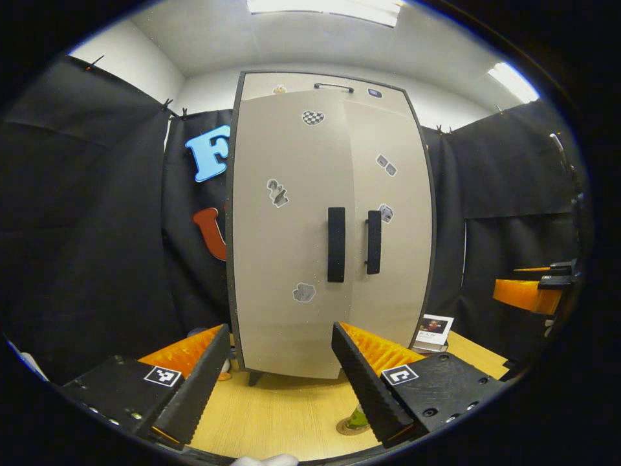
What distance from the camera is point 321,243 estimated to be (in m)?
0.40

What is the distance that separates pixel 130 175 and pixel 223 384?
927mm

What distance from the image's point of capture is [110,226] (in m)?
0.48

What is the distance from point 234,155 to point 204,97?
0.95 m

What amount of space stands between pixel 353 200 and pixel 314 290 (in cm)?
21.4

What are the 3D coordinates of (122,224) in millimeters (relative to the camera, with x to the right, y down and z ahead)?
(-691, -40, 542)

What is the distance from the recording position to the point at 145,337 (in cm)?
57.9

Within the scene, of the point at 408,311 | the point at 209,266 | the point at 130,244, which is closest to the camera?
the point at 408,311

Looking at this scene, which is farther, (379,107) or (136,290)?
(136,290)

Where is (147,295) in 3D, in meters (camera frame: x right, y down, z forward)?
(-0.684, 0.303, 0.649)

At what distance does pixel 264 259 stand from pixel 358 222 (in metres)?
0.21

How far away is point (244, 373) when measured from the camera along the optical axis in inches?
21.14

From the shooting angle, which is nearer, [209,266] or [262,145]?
[262,145]

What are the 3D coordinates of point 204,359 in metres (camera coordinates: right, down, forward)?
(-0.055, 0.078, 0.083)

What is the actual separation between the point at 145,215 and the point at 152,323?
552mm

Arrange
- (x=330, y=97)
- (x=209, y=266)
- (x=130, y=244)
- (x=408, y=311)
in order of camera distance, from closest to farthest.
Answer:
(x=330, y=97)
(x=408, y=311)
(x=130, y=244)
(x=209, y=266)

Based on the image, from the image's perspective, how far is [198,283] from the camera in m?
0.92

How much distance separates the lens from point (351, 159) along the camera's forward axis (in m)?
0.39

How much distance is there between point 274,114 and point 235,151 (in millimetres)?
127

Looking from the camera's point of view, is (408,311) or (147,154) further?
(147,154)

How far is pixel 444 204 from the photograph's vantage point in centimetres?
107.9

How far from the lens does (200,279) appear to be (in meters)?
0.92

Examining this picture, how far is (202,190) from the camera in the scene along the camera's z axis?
2.935 feet
